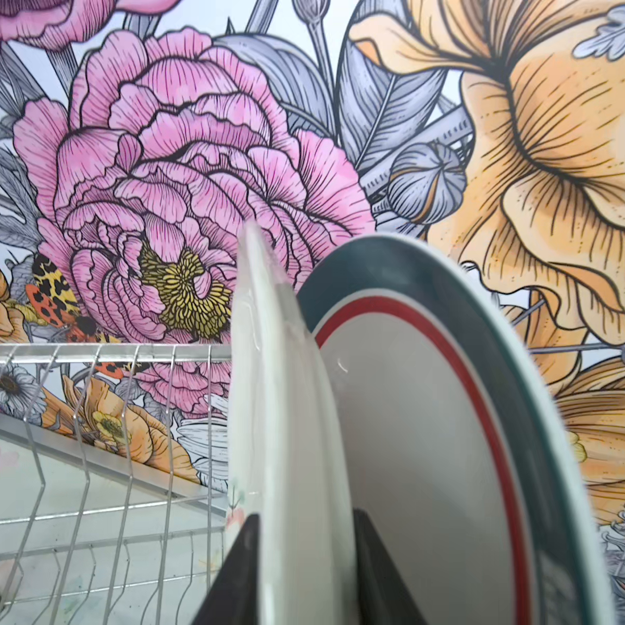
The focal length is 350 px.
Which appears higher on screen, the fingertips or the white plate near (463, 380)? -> The white plate near (463, 380) is higher in the frame.
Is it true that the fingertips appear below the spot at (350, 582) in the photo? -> No.
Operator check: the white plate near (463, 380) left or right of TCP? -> Looks like right.
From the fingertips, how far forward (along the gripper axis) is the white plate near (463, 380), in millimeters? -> Approximately 18 millimeters.
